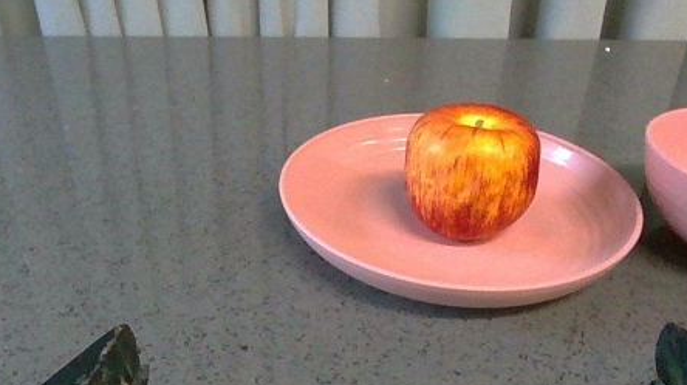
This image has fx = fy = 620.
The off-center distance of the apple from the gripper centerline is 5.8 cm to the right.
The remaining forward travel before the fingers are even with the plate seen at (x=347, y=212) is 22.7 cm.
